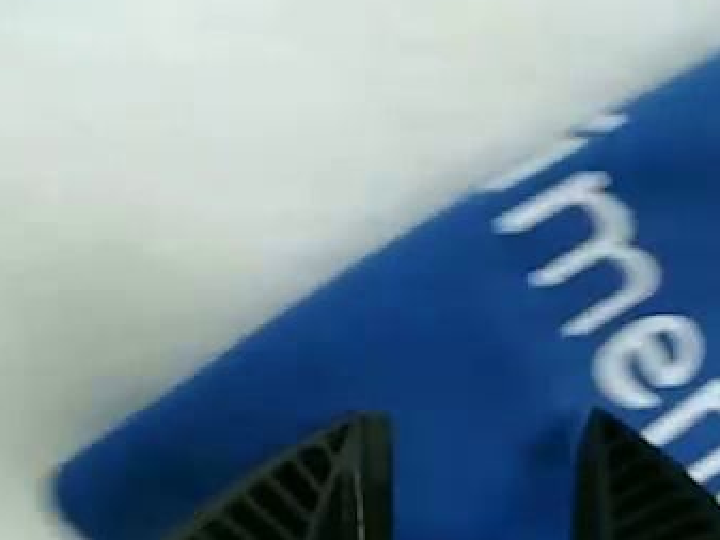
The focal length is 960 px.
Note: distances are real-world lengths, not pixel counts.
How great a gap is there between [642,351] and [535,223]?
0.026 m

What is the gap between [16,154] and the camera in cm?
13.1

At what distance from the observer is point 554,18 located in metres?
0.122

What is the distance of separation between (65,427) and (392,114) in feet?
0.225

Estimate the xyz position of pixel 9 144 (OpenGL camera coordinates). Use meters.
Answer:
(-0.045, 0.016, -0.131)

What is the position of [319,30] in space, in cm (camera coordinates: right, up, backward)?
(-0.5, 3.0, -12.4)

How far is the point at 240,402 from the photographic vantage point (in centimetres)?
14.3

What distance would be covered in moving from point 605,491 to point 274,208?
0.058 metres

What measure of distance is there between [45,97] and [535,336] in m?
0.072

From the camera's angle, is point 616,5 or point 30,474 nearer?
point 616,5

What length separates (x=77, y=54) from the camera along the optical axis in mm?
126

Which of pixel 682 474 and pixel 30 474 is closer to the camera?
pixel 682 474

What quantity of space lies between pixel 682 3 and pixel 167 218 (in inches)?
2.88

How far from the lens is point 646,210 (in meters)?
0.128

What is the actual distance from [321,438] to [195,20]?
55mm

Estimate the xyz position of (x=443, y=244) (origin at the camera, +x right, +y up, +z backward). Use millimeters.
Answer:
(11, 4, -131)

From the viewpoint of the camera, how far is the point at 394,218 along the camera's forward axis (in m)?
0.134

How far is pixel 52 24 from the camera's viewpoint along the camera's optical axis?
0.125 meters

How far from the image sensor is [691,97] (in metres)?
0.121

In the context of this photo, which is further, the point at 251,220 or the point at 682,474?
the point at 251,220

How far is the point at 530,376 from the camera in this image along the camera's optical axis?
0.450ft
